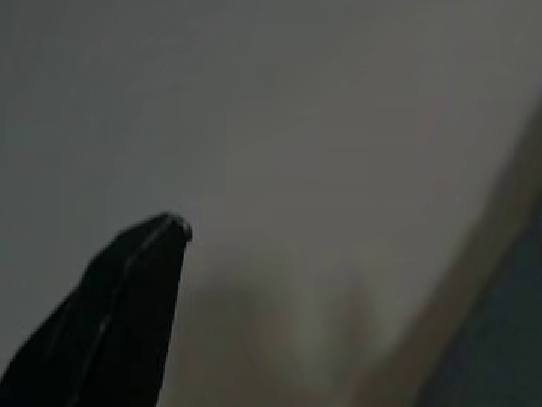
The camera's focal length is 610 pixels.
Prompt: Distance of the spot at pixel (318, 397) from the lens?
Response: 28.4 centimeters

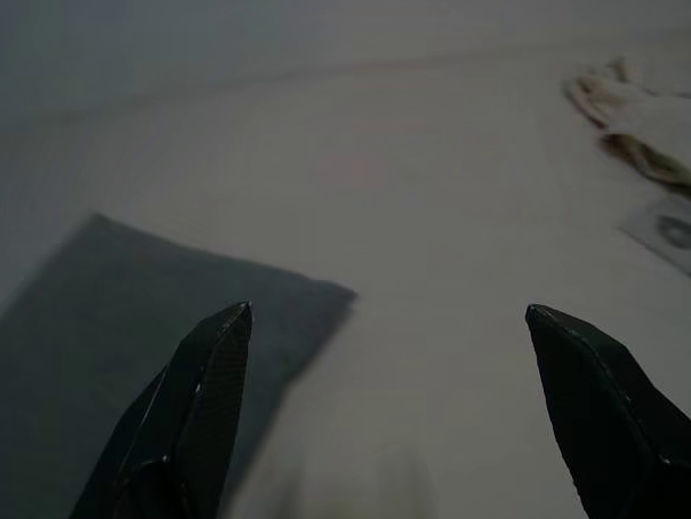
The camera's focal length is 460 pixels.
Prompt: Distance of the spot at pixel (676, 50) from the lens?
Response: 79.9 centimeters

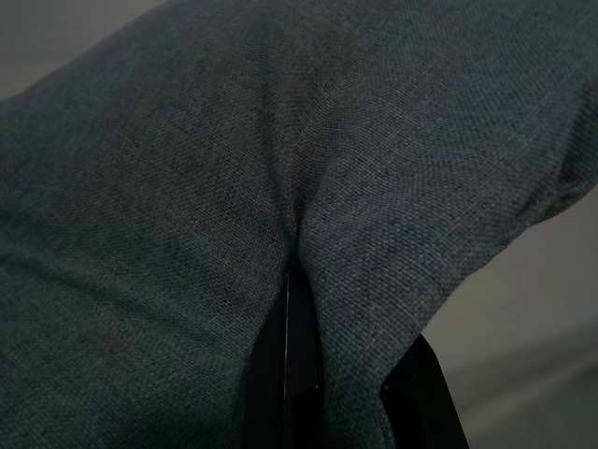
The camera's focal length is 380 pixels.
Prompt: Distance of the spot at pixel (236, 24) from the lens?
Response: 11.9 centimeters

